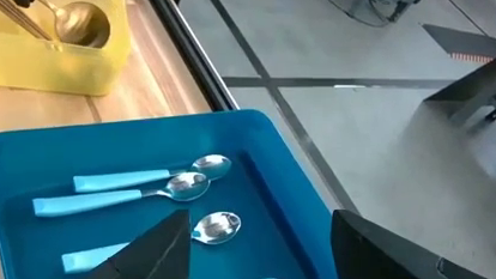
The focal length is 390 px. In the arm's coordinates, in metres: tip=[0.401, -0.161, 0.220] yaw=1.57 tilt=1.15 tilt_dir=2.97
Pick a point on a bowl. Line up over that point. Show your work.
Bowl: pixel (80, 23)
Going straight down, the gripper lands: below the image
Gap right in the image: about -0.122 m
Gap up in the image: about 0.312 m
Image right, in the arm's axes = (cos(yaw), sin(yaw)) = (cos(1.57), sin(1.57)) = (0.001, 1.000)
Image up, in the arm's axes = (-sin(yaw), cos(yaw)) = (-1.000, 0.001)
Move = gap right * image right + gap up * image up = -0.122 * (0.001, 1.000) + 0.312 * (-1.000, 0.001) = (-0.312, -0.122) m
New position = tip + move = (0.401, -0.161) + (-0.312, -0.122) = (0.089, -0.283) m
Length of the move = sqrt((-0.312)^2 + (-0.122)^2) = 0.335 m
Already lined up (within 0.02 m)? 0.335 >= 0.02, so no
